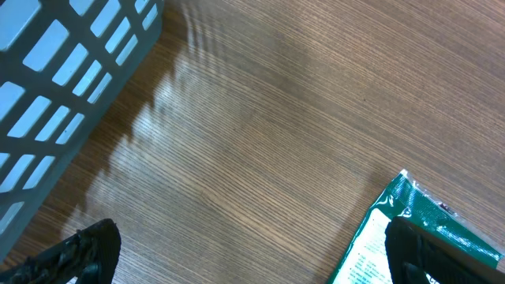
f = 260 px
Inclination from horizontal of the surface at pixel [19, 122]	84°
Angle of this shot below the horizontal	79°
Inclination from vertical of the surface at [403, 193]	83°
